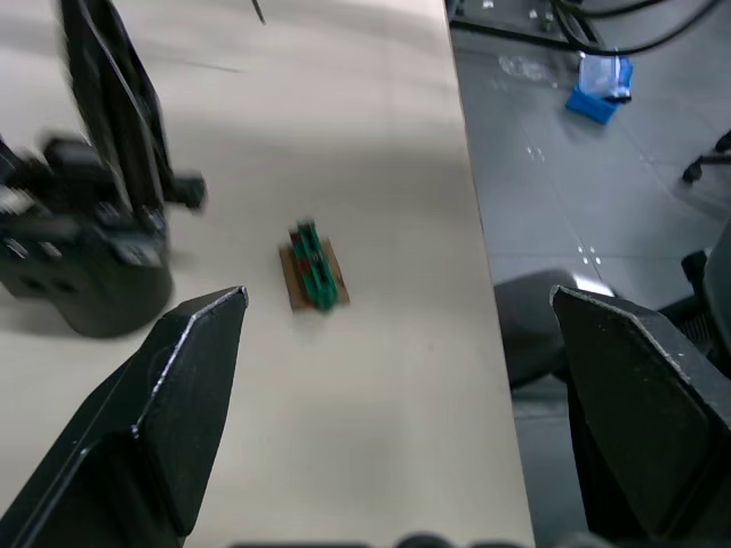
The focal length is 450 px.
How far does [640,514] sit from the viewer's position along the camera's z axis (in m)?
0.071

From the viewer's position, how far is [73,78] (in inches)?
4.66

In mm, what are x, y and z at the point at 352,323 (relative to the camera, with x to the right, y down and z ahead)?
(-7, 24, 210)

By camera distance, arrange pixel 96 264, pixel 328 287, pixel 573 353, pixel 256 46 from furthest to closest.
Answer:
pixel 256 46 → pixel 328 287 → pixel 96 264 → pixel 573 353

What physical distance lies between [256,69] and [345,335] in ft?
0.740

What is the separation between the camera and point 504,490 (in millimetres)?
174

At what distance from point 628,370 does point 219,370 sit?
72mm

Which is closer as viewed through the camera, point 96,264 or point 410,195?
point 96,264

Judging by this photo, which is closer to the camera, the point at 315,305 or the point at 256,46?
the point at 315,305

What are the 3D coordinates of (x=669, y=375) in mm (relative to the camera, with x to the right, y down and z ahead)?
(44, 15, 65)

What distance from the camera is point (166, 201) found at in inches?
6.40

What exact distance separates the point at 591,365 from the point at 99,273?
0.147 m

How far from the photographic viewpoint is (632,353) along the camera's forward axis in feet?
0.239

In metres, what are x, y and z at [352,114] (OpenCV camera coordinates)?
(-0.010, -0.108, 0.310)

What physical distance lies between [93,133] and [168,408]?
0.101 meters

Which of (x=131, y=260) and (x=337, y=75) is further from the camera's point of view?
(x=337, y=75)

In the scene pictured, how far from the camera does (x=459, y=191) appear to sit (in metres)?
0.278

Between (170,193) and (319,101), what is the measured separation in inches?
7.17

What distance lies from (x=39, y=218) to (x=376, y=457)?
14.4cm

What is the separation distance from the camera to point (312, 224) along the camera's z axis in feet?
0.743

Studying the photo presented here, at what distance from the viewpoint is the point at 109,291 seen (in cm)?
15.9

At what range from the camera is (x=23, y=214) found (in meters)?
0.145

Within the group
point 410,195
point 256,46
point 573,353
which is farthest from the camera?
point 256,46
